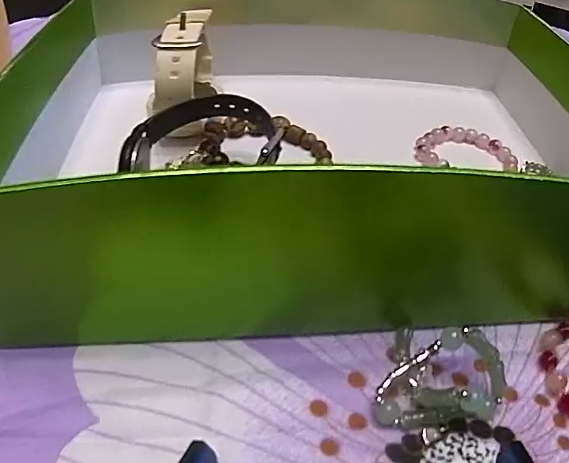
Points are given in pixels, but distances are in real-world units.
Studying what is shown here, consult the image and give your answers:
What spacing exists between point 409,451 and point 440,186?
0.083m

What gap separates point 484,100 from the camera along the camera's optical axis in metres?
0.309

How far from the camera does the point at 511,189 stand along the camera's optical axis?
12.4cm

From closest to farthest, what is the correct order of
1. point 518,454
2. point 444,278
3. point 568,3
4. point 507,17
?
point 518,454, point 444,278, point 507,17, point 568,3

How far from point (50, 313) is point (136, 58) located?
19.9 cm

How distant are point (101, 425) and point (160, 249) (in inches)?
2.47

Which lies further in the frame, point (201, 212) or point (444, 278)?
point (444, 278)

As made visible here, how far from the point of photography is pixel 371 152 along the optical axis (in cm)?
25.2

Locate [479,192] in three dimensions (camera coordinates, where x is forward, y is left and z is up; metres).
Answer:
(0.125, -0.052, 0.012)

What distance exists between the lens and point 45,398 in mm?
148

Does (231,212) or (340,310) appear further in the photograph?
(340,310)

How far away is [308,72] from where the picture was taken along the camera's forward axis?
310 millimetres

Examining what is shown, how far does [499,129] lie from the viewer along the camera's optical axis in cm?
28.3

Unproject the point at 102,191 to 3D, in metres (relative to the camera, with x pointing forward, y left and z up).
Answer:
(0.117, 0.046, 0.011)

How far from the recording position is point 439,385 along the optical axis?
155mm

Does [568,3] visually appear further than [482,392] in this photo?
Yes

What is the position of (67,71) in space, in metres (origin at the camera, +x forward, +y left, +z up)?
(0.239, 0.120, 0.091)

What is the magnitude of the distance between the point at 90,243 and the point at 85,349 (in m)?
0.054

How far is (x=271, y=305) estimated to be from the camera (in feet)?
0.510

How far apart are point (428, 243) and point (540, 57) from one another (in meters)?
0.197

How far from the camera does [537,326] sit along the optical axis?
0.575 feet

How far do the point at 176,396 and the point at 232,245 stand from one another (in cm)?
5.7

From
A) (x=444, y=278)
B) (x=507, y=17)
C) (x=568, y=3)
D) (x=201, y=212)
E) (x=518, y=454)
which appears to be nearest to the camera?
(x=518, y=454)
